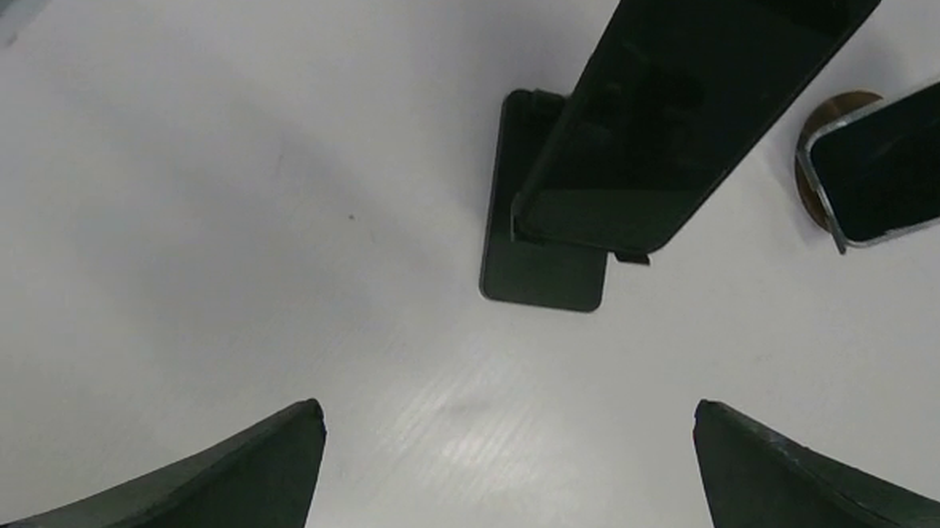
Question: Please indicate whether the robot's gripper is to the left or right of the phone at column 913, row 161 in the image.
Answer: left

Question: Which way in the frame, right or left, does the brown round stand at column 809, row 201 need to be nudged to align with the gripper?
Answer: left

